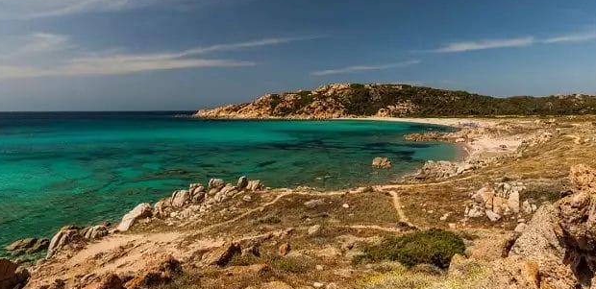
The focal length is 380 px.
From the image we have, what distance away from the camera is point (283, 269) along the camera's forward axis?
53.2ft

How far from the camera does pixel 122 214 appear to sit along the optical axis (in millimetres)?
33506

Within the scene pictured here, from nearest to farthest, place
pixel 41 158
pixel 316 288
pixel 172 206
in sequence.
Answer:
pixel 316 288
pixel 172 206
pixel 41 158

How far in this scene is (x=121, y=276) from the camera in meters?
16.7

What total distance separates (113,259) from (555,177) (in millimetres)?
32787

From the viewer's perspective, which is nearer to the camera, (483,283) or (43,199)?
(483,283)

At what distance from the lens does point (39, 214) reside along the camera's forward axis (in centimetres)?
3271

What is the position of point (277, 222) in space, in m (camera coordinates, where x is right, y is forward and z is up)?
(-1.55, 27.43, -5.67)

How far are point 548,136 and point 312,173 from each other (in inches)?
1705

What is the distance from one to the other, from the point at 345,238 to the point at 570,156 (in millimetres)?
30469

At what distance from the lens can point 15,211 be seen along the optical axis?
3300 centimetres

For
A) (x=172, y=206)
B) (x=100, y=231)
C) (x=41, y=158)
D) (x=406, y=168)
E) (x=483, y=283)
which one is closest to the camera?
(x=483, y=283)

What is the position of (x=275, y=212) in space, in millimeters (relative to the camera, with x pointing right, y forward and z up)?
(-1848, 29993, -5436)

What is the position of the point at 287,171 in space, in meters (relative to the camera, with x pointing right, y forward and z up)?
(-1.54, 53.94, -3.87)

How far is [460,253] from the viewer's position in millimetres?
15827

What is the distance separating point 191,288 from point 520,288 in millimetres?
10424

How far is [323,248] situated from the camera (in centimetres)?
2016

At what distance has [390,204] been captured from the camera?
29.2 meters

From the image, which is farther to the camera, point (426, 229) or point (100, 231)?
point (100, 231)

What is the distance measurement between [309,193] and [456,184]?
507 inches

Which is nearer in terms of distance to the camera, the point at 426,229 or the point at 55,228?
the point at 426,229

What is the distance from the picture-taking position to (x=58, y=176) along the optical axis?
50085mm

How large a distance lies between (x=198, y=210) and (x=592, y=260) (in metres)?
29.8
